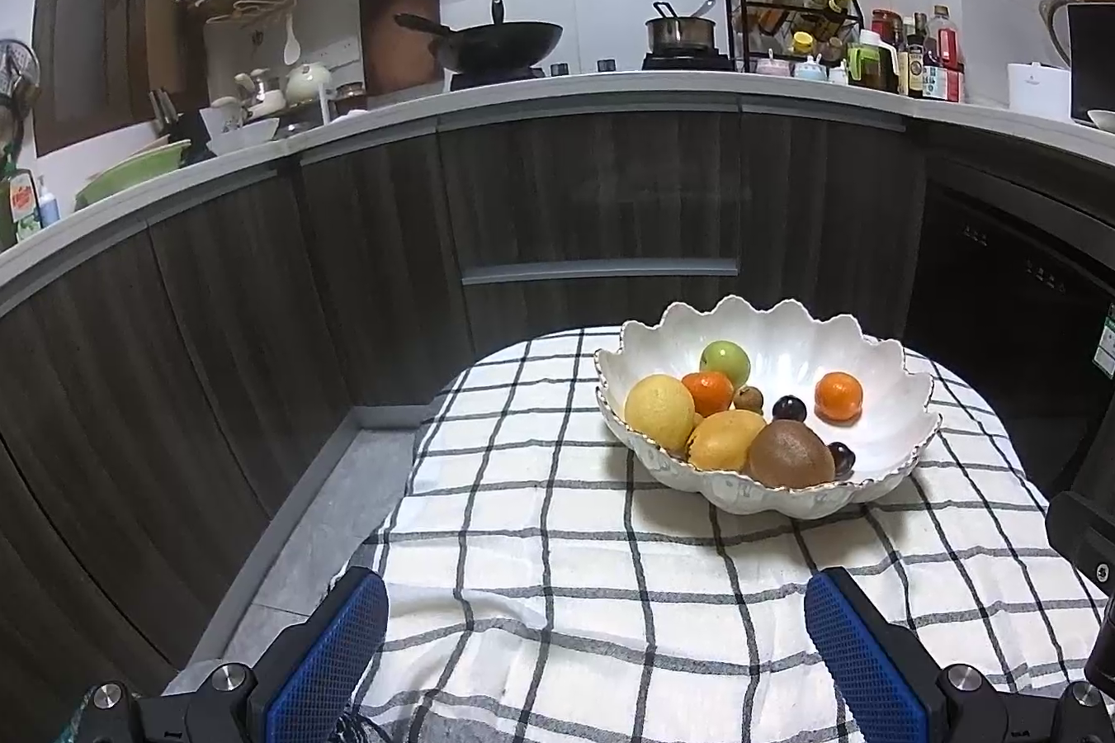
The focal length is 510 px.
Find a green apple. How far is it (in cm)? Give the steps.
Pixel: (727, 359)
Edge pixels: (704, 349), (748, 373)
Size in pixels = sqrt((748 - 704)^2 + (373 - 349)^2) = 50 px
Physical size: about 4.7 cm
Distance = focal length * physical size / size in pixels = 510 * 4.7 / 50 = 47.9 cm
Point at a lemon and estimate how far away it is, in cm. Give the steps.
Pixel: (659, 407)
Edge pixels: (632, 389), (692, 427)
Size in pixels = sqrt((692 - 632)^2 + (427 - 389)^2) = 71 px
Physical size: about 5.4 cm
Distance = focal length * physical size / size in pixels = 510 * 5.4 / 71 = 38.8 cm
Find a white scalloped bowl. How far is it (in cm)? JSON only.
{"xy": [791, 347], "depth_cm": 48.8}
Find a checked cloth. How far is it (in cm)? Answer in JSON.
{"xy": [599, 727], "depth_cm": 23.1}
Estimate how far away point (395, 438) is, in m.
1.290
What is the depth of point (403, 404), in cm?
125.8
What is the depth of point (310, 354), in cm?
107.3
